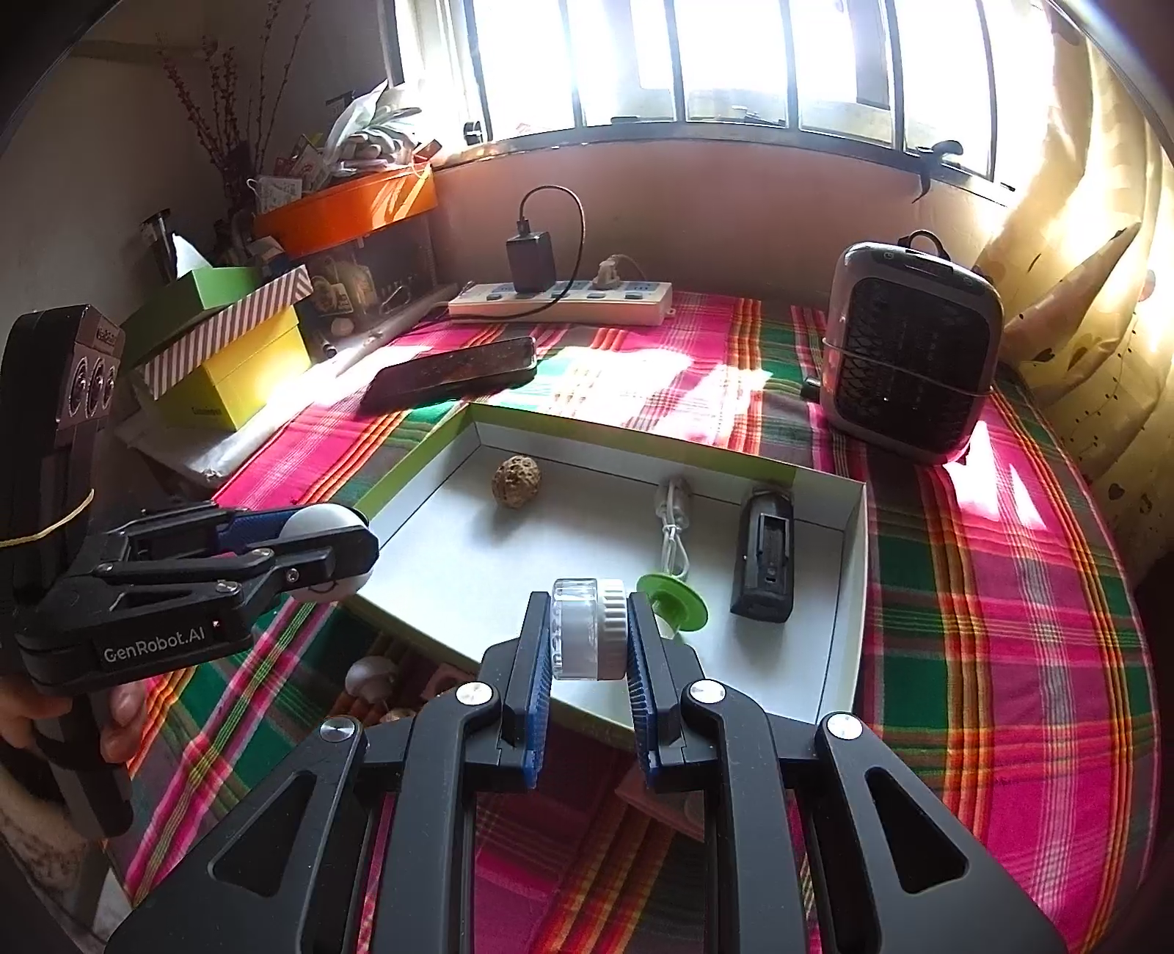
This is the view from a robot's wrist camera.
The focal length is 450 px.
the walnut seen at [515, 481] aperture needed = 1.2 inches
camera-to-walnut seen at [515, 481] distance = 9.5 inches
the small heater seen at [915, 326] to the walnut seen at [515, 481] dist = 9.8 inches
